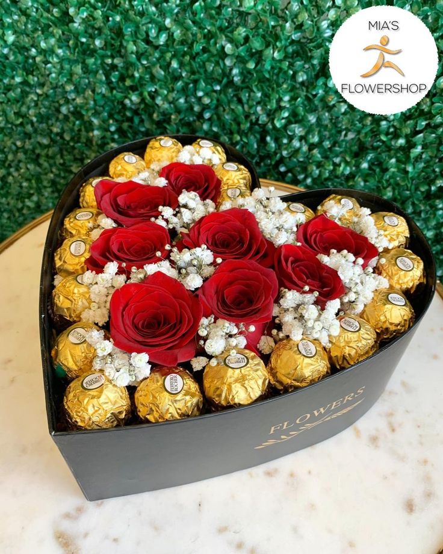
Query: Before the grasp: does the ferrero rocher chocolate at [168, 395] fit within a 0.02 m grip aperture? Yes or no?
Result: No
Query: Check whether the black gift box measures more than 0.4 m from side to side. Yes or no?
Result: No
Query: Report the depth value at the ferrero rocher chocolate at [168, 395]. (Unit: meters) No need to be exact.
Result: 0.37
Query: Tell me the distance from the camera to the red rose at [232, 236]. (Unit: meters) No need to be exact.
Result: 0.41
